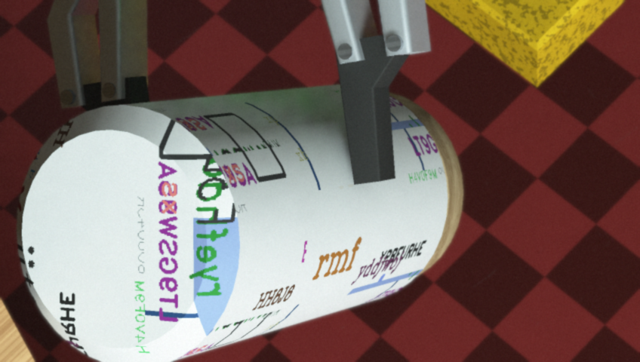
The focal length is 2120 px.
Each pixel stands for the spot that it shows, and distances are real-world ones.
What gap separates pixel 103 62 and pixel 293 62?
3.471ft

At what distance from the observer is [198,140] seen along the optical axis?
0.534 m

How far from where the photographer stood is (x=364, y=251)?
59.7cm

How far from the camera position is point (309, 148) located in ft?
1.890

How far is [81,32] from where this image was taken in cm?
62.8

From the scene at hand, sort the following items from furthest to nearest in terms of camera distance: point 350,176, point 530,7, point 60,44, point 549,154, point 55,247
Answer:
1. point 549,154
2. point 530,7
3. point 60,44
4. point 350,176
5. point 55,247

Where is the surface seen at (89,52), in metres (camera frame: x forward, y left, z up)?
(0.631, 0.069, 0.038)

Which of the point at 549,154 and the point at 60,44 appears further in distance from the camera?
the point at 549,154

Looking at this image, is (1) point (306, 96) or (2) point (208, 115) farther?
(1) point (306, 96)

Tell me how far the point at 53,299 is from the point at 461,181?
159mm

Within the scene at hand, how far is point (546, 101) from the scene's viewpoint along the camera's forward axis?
1639 mm

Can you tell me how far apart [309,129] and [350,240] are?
3.3cm

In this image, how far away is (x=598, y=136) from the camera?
5.317ft

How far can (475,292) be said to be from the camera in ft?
5.152

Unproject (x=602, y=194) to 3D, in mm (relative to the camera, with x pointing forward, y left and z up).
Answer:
(1598, -213, -10)

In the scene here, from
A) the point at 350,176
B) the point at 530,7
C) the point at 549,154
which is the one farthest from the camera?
the point at 549,154

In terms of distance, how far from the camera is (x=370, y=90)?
58.3 cm

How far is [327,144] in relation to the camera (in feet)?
1.923

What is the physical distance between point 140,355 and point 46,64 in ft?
3.844

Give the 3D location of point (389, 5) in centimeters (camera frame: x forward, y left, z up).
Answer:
(57.6, -1.9, 4.8)

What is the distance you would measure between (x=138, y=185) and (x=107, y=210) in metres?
0.012

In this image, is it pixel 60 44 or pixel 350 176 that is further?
pixel 60 44

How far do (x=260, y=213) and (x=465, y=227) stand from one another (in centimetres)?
106.3
